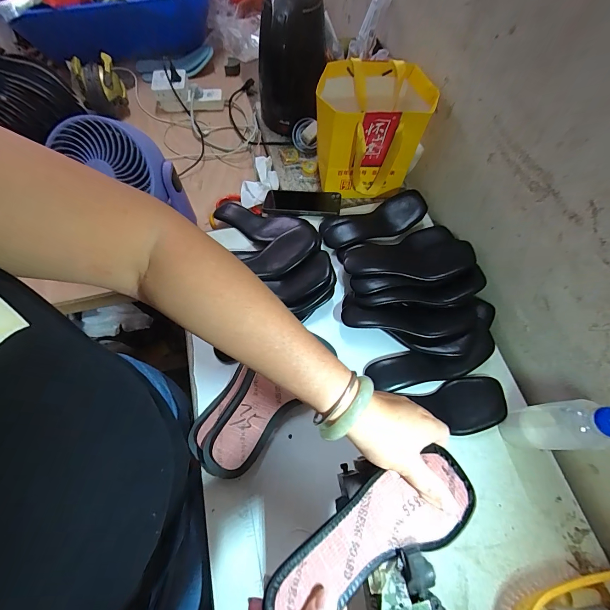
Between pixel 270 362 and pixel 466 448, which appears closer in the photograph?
pixel 270 362

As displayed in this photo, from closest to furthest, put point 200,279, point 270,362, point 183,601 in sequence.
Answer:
1. point 200,279
2. point 270,362
3. point 183,601

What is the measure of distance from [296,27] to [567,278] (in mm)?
611

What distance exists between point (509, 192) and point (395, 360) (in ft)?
1.05

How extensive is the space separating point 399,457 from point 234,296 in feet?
0.66

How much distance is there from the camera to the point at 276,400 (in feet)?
1.52

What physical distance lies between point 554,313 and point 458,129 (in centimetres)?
36.2

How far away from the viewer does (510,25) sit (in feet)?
1.42

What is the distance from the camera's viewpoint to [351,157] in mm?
611

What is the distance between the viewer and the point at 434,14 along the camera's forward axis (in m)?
0.56

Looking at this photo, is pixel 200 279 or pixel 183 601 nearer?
pixel 200 279

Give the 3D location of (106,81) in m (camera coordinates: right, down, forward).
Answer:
(-0.478, -0.539, 0.759)

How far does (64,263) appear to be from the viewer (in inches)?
8.15

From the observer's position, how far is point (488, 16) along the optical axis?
454mm

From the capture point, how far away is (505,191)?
0.51 metres

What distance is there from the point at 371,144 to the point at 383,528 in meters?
0.60

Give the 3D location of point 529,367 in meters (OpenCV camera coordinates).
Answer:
(0.365, 0.102, 0.512)

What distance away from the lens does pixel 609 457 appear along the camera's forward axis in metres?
0.42

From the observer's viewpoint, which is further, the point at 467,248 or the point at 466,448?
the point at 467,248

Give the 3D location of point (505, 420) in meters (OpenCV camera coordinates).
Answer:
(0.309, 0.177, 0.485)

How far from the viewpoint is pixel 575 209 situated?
1.311 ft

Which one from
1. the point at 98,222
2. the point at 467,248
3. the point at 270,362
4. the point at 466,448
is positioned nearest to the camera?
the point at 98,222

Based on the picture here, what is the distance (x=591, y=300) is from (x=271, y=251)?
45.8 cm
